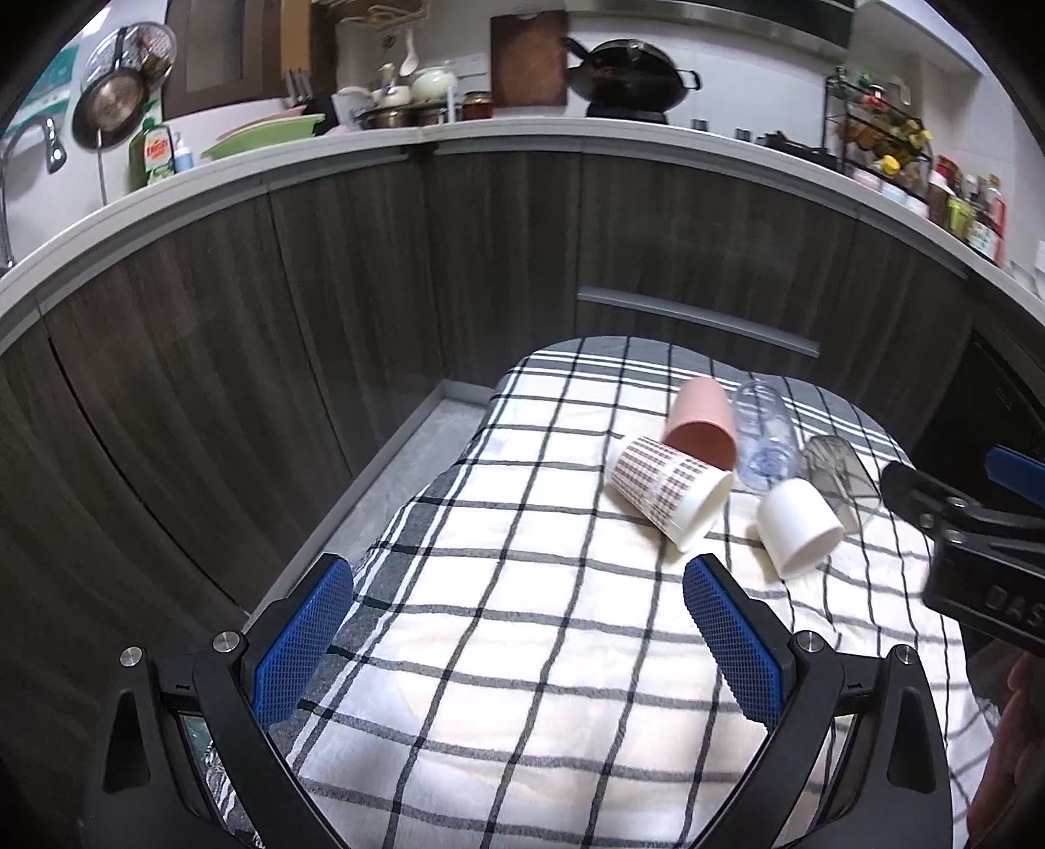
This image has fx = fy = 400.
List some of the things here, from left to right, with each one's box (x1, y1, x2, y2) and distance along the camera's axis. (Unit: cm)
checkered paper cup: [605, 436, 733, 553], 27.4 cm
pink cup: [662, 376, 737, 471], 32.6 cm
clear glass cup: [732, 379, 800, 492], 35.1 cm
white cup: [756, 478, 844, 579], 24.9 cm
clear glass cup: [796, 436, 881, 534], 31.3 cm

